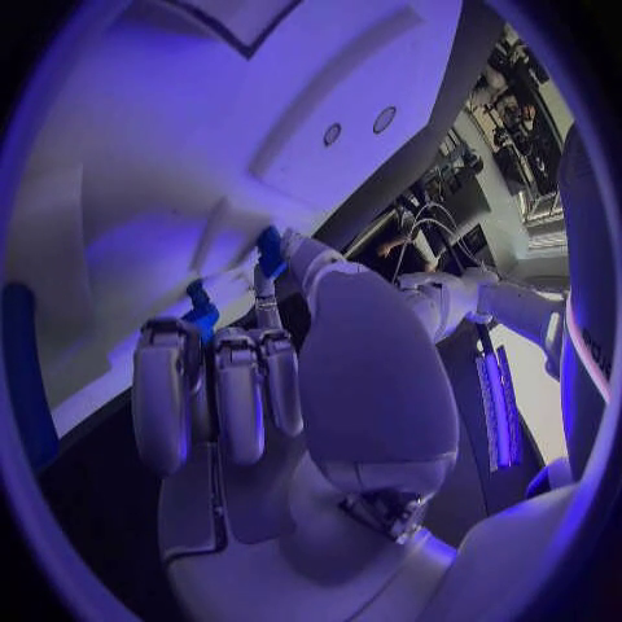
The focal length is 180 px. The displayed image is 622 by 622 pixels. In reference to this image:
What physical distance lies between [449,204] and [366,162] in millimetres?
1361

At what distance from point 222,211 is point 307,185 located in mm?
63

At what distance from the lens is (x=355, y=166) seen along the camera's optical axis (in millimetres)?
134

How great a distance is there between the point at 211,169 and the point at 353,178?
5.49 inches

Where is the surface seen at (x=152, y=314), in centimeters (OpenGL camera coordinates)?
(-11.5, -0.2, -10.1)

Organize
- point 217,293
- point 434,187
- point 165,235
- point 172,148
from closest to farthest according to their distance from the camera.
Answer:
point 172,148
point 165,235
point 217,293
point 434,187

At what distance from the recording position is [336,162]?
111 millimetres

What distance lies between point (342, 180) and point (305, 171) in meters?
0.064

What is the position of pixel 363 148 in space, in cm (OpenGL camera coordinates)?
(4.6, 10.5, -11.3)

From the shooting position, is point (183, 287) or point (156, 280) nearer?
point (156, 280)

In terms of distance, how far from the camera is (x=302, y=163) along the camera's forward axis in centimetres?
9.0

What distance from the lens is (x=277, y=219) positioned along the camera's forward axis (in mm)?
128

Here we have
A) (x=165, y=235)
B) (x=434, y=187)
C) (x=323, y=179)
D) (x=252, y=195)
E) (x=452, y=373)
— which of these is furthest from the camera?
(x=452, y=373)

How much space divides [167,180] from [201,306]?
0.084m

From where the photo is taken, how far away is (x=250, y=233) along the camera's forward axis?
12.0cm

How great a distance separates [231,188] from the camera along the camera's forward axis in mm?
77

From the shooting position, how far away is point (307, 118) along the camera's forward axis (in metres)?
0.064

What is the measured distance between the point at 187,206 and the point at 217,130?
33 mm

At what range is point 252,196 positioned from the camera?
0.091 metres

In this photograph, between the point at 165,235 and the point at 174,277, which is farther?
the point at 174,277

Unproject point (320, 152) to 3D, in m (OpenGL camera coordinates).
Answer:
(0.009, 0.078, -0.091)

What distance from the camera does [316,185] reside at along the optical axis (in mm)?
123

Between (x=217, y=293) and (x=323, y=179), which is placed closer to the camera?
(x=323, y=179)
